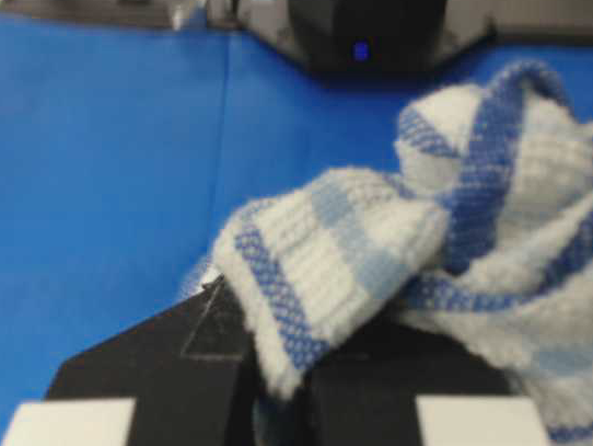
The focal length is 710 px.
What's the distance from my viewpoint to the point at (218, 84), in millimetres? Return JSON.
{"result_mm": 524}
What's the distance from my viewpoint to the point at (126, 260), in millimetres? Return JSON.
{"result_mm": 424}
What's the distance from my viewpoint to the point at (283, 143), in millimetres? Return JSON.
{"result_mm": 486}
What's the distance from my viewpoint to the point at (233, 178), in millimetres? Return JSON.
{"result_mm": 466}
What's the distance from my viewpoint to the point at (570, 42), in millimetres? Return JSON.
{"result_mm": 555}
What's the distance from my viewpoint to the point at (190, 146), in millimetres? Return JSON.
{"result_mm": 485}
